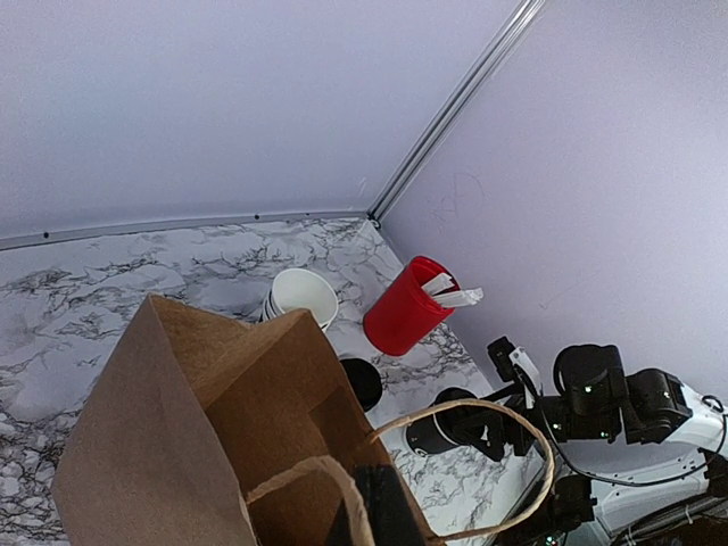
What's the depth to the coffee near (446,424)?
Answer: Around 19.1 inches.
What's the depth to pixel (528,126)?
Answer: Around 27.5 inches.
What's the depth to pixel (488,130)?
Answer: Around 30.0 inches.
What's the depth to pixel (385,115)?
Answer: Around 28.7 inches.
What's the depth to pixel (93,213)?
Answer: Around 19.9 inches.
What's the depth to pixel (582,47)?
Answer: Around 22.9 inches.
